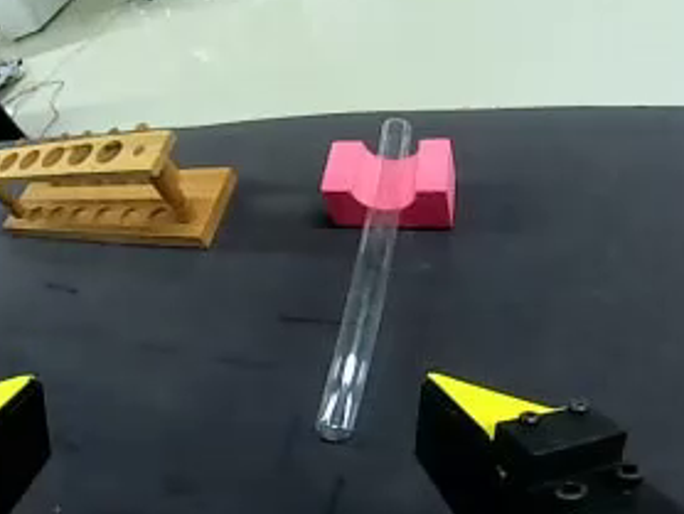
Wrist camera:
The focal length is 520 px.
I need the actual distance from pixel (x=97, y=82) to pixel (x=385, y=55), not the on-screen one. 1465 millimetres
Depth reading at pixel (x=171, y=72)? 2145 millimetres
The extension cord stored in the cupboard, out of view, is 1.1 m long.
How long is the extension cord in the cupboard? 1.1 m
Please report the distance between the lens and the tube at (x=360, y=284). 310 millimetres
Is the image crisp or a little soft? The image is a little soft, with fine details slightly blurred.
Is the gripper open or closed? The gripper is open, with its two fingers wide apart.
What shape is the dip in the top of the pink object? The dip is a rounded, U-shaped curve.
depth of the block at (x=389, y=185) 324 millimetres
